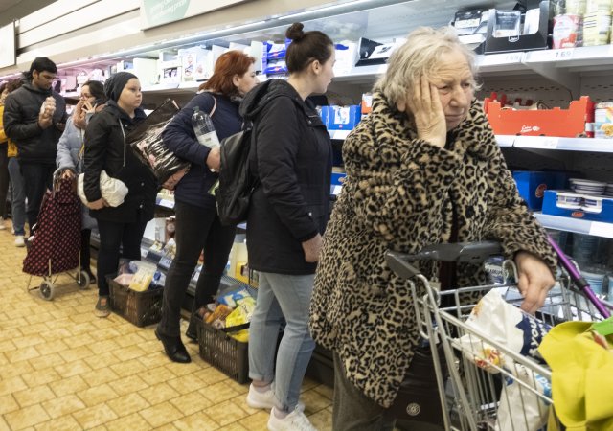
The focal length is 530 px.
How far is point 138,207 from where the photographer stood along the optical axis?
11.8 ft

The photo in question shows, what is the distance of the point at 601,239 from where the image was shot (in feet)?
7.54

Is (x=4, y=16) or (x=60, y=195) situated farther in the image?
(x=4, y=16)

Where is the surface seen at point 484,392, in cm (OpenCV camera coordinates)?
(47, 47, 140)

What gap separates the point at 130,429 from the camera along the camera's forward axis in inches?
91.8

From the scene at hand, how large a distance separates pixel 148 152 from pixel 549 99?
214 cm

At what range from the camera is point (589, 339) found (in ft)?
2.91

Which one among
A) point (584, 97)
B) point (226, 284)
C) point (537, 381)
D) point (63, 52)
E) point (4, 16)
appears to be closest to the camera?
point (537, 381)

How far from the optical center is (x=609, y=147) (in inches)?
72.7

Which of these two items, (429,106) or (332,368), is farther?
(332,368)

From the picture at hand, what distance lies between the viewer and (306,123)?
6.81 feet

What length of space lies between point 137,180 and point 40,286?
131cm

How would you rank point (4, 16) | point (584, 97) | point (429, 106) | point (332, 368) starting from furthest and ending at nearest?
point (4, 16) > point (332, 368) > point (584, 97) > point (429, 106)

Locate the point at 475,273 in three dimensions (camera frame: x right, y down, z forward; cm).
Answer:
(45, 15, 139)

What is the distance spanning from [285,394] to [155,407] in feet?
2.35

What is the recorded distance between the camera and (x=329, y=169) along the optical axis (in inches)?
88.3

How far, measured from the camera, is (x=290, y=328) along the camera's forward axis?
219cm

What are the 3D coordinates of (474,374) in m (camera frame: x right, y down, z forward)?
(0.38, 0.36, 1.20)

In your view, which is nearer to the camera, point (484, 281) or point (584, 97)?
point (484, 281)

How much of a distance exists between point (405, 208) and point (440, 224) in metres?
0.15

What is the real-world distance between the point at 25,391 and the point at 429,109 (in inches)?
98.0

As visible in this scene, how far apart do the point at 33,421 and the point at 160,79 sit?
9.47ft

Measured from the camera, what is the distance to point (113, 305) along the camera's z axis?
3787mm
